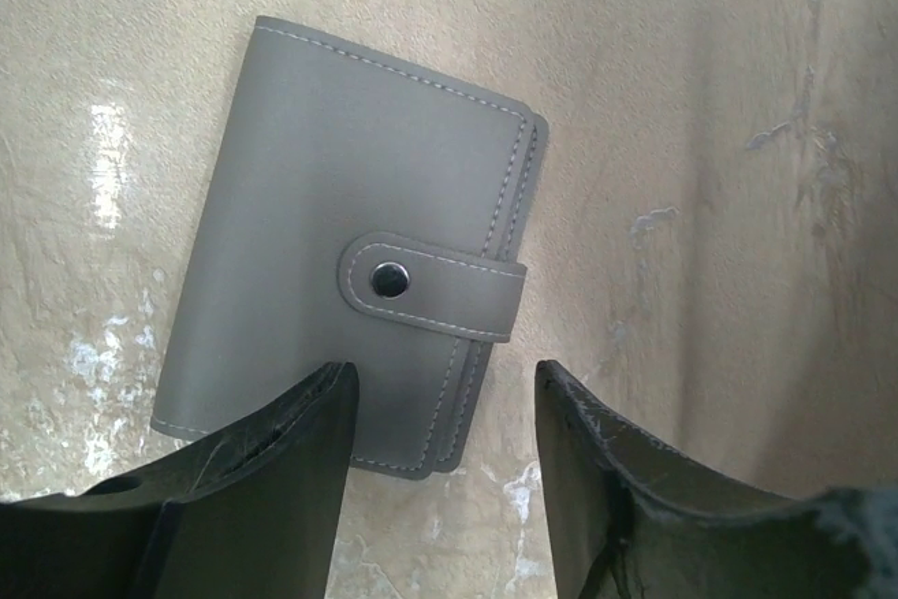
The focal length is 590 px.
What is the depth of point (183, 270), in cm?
15.0
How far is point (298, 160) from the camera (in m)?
0.153
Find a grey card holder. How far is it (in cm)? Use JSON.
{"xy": [354, 267], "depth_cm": 15.4}
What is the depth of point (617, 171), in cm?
17.4
